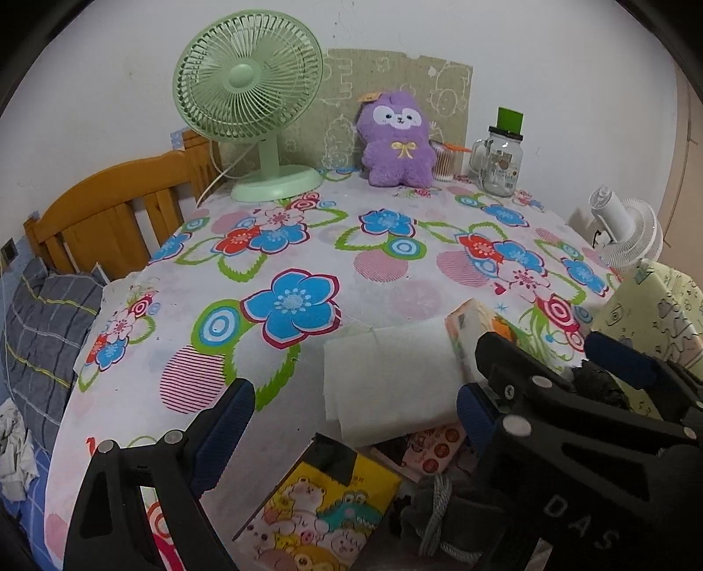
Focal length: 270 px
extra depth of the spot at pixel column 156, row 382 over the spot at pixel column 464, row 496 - 0.076 meters
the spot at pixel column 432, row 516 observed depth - 0.078 meters
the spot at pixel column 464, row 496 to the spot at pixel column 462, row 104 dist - 0.668 meters
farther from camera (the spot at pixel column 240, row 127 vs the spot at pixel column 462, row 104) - The spot at pixel column 462, row 104
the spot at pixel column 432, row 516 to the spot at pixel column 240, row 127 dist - 0.436 meters
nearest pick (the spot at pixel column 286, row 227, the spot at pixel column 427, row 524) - The spot at pixel column 427, row 524
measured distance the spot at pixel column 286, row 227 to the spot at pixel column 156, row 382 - 0.240 meters
